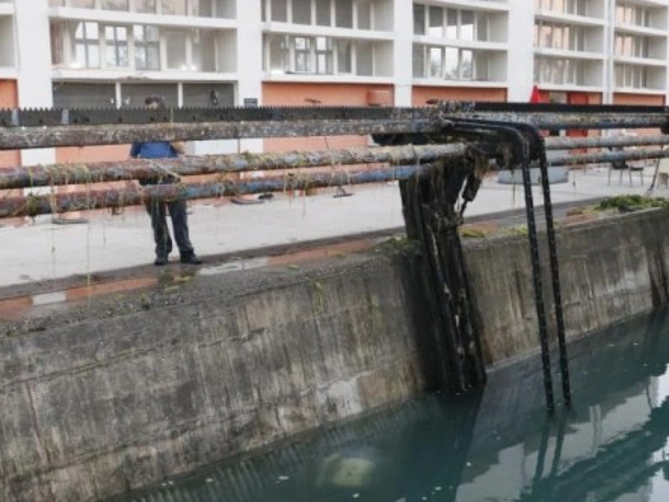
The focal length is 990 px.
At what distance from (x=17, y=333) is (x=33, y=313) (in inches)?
23.4

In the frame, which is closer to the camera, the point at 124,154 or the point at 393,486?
the point at 393,486

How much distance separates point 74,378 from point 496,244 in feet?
18.9

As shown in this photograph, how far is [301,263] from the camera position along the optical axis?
10.1 meters

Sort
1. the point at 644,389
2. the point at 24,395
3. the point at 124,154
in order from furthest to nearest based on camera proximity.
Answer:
the point at 124,154 → the point at 644,389 → the point at 24,395

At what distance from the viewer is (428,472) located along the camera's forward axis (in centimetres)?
867

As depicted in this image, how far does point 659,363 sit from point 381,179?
5125mm

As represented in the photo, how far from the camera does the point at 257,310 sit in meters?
8.78

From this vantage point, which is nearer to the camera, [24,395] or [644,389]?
[24,395]

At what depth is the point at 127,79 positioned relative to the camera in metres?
18.3

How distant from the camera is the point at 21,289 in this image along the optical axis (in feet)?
29.0

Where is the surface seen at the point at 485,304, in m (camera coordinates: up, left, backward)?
(-0.62, -1.73, -11.29)

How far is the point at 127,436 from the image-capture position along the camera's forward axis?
7.62m

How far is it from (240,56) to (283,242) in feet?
29.3

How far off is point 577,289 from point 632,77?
73.8 ft

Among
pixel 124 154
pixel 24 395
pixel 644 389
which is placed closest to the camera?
pixel 24 395

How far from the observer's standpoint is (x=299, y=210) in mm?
14753

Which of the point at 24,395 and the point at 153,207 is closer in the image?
the point at 24,395

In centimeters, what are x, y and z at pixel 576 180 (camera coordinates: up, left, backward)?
(157, -538, -2188)

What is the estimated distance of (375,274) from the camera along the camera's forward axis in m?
10.0

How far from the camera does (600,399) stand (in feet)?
35.5

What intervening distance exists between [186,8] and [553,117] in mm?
10335

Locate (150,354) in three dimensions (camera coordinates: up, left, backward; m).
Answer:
(-0.82, 1.45, -7.88)
